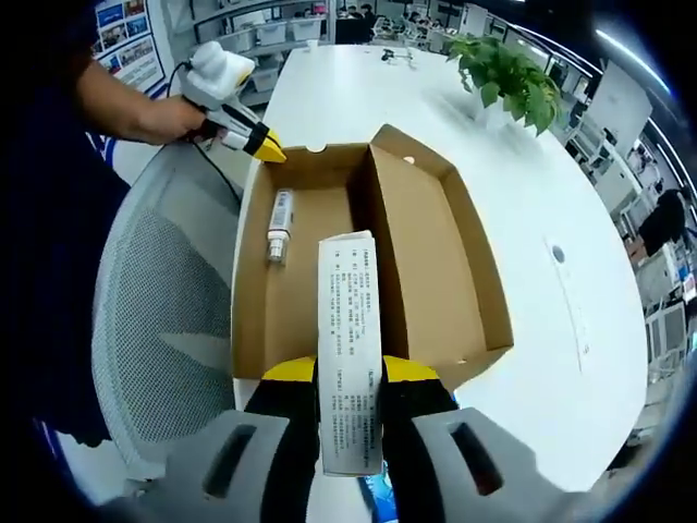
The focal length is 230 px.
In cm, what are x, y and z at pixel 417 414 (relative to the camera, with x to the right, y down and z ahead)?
(2.2, 5.0, 5.8)

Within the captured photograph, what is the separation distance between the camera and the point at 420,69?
78.9 centimetres

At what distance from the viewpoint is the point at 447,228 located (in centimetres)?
30.3

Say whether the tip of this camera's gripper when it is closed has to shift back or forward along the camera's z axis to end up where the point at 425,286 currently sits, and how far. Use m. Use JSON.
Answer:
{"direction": "forward", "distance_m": 0.094}

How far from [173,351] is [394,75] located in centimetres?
105.4

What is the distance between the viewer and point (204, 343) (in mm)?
242

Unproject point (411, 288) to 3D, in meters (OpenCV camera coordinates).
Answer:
(0.058, 0.028, 0.208)

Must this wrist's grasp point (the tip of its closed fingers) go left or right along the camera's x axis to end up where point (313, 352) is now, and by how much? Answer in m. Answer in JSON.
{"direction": "left", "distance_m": 0.054}

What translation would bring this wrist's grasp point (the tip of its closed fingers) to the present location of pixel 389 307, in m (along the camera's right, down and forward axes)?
(0.028, -0.007, 0.090)

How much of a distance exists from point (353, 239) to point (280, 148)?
242mm

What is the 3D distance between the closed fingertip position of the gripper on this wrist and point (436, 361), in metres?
0.10

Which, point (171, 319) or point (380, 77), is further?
point (380, 77)

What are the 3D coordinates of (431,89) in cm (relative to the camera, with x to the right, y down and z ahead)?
(30.4, -62.0, 63.9)

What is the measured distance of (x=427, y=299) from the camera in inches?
8.43

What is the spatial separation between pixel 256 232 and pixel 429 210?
0.23 metres

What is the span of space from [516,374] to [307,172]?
0.44 m

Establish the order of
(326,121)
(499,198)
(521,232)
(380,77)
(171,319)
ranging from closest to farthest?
(171,319)
(521,232)
(499,198)
(326,121)
(380,77)

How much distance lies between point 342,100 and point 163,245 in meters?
0.58

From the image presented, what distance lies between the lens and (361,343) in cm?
9.6

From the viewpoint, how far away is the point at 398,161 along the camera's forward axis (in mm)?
316

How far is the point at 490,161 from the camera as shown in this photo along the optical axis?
444 mm

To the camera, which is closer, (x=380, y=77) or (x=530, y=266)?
(x=530, y=266)

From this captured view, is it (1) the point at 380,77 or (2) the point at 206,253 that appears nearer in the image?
(2) the point at 206,253

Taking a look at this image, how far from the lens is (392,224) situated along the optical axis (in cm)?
23.5

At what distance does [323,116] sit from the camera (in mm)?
498

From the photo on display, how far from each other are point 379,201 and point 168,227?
0.29 m

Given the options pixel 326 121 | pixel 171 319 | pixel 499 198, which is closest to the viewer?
pixel 171 319
